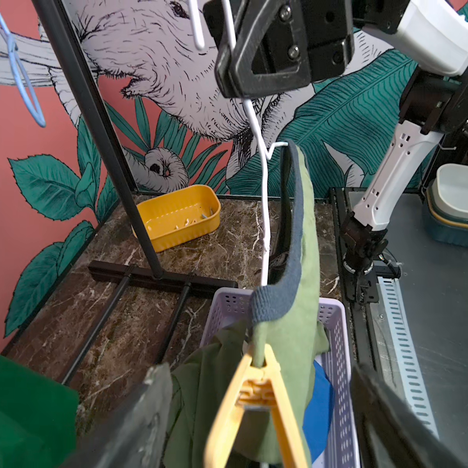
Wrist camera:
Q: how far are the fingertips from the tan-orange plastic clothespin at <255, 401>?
1.5 cm

